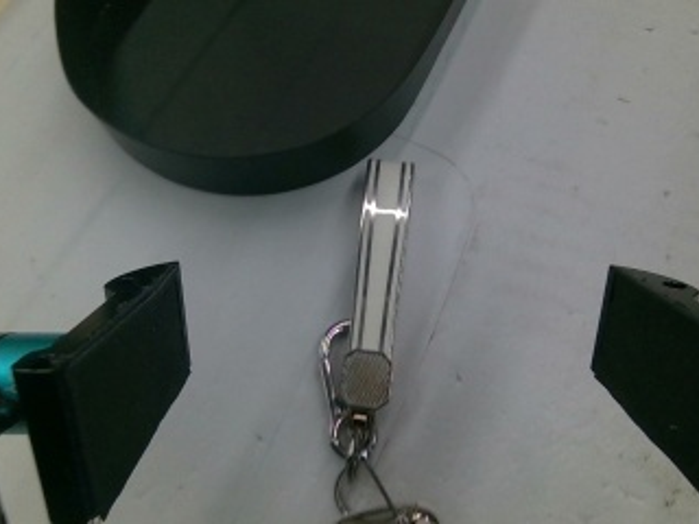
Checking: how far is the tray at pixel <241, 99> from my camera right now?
Approx. 20.2 centimeters.

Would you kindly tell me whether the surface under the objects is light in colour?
Yes, it is.

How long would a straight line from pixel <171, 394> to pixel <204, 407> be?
Approx. 7.7 centimeters.

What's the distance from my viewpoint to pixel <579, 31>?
Approx. 21.5 centimeters.

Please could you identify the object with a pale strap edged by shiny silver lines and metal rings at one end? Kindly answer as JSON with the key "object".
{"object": "keychain"}

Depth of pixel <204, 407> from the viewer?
Approx. 16.3 centimeters.

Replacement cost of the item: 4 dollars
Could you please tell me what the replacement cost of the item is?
4 dollars

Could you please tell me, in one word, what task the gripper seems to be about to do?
Grasping

